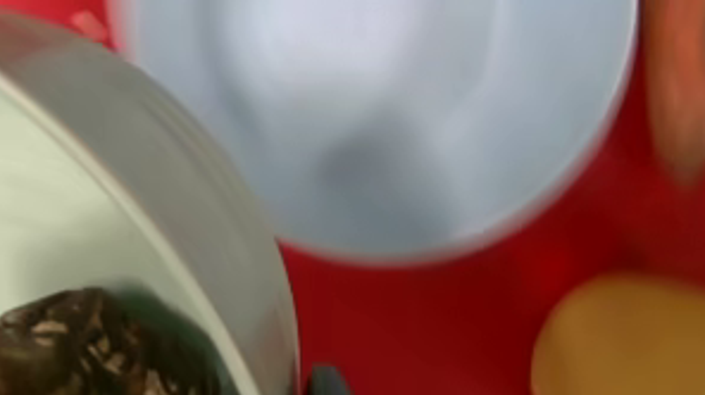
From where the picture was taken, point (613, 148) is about 23.5 cm away.
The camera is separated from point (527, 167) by 18.6 cm.
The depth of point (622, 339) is 19.9 cm.
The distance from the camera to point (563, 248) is 23.8 cm.
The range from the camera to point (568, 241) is 23.8 cm.
